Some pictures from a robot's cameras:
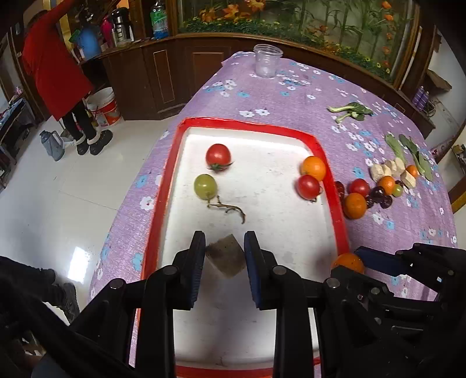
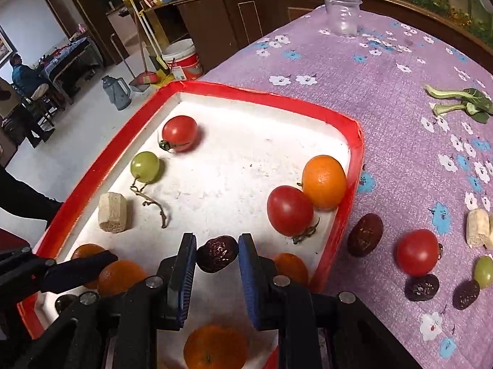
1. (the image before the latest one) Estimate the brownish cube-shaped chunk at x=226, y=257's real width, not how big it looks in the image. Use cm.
2.3
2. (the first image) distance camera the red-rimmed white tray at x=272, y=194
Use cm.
21.5
